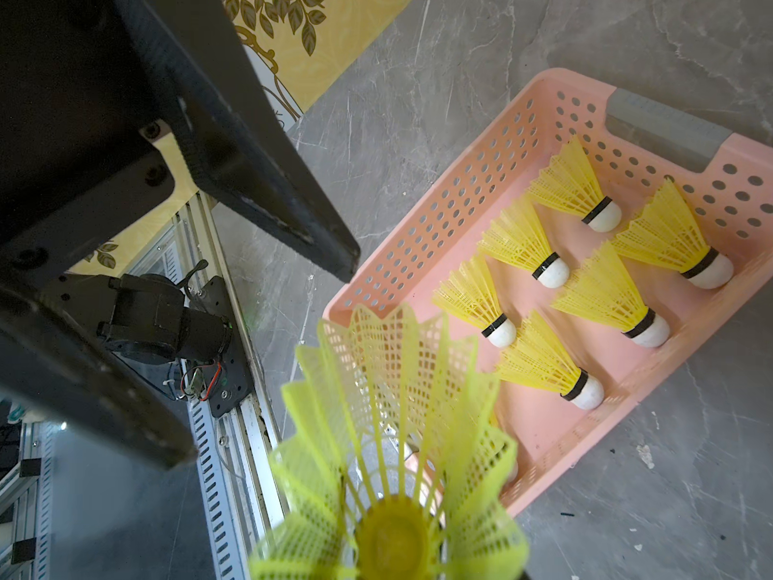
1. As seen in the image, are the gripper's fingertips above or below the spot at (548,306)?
below
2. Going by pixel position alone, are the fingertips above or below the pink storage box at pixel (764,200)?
below
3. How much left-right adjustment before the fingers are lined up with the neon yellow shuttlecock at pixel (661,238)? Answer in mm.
right: 205 millimeters
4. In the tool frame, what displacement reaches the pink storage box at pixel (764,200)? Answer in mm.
right: 236 millimeters, up: 45 millimeters and forward: 147 millimeters
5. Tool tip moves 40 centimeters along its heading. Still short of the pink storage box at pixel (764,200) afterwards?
no
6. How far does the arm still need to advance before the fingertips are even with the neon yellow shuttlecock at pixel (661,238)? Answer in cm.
17.6 centimeters
